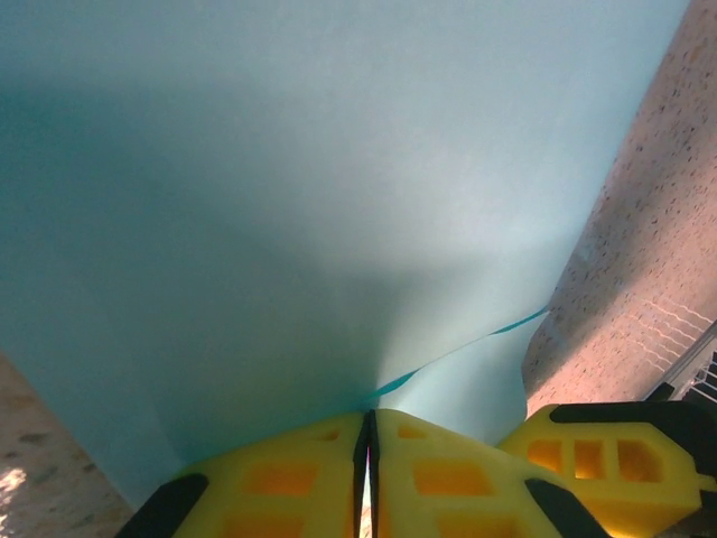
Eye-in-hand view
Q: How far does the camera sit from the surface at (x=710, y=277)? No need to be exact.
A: It's 11 inches away.
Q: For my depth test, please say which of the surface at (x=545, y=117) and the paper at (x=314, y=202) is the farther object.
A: That would be the surface at (x=545, y=117).
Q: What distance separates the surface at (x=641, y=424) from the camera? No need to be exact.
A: Close to 5 inches.
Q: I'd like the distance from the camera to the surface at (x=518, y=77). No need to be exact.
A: The camera is 3 inches from the surface at (x=518, y=77).
